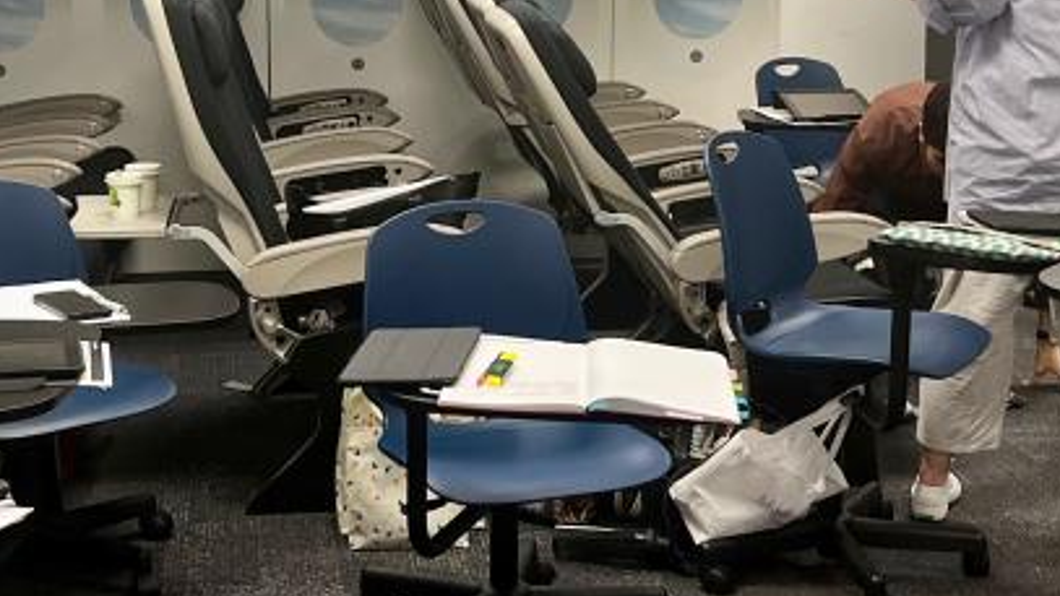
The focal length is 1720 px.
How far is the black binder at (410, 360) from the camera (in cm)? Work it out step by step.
Opposite edges: (339, 380), (482, 334)
Actual size ≈ 23.7 cm
Size in pixels = √((482 − 339)² + (380 − 334)²) = 150 px
Distance = focal length × actual size ÷ size in pixels = 1720 × 23.7 ÷ 150 = 271.8 cm
